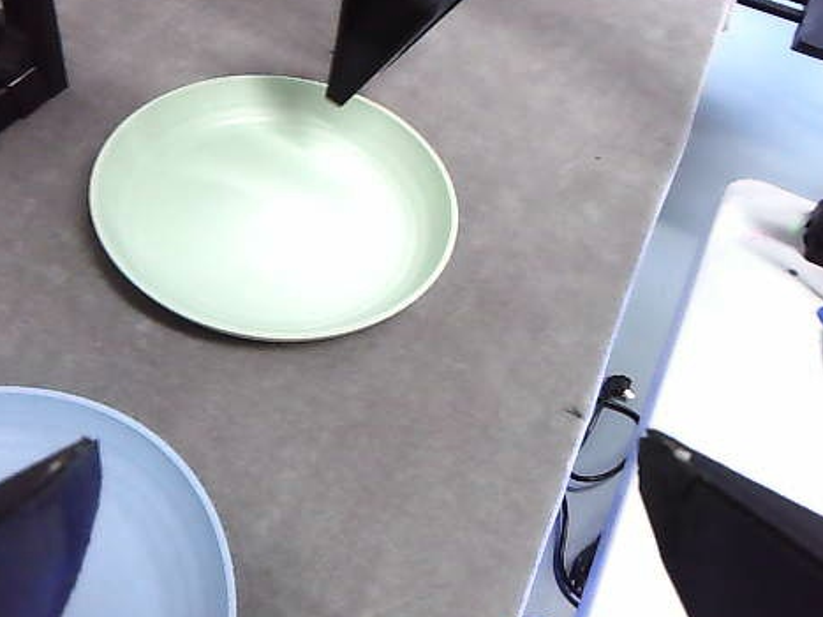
Would a 0.3 metres gap between the fingers be too small for the pale green plate located at x=270, y=210? (yes/no)

No

For a robot that picked up the white stand located at x=781, y=404, which way would it carry it to reach the blue plate located at x=155, y=580, left or right in the frame?

left

Measured against the white stand located at x=781, y=404, does the pale green plate located at x=270, y=210 sit left or right in the frame?

left

If you start at the white stand located at x=781, y=404 and move toward the blue plate located at x=155, y=580 in the picture, do you go down or up?

down

In the frame, which way do you look from the pale green plate located at x=270, y=210 to find the blue plate located at x=155, y=580: down or up?

down

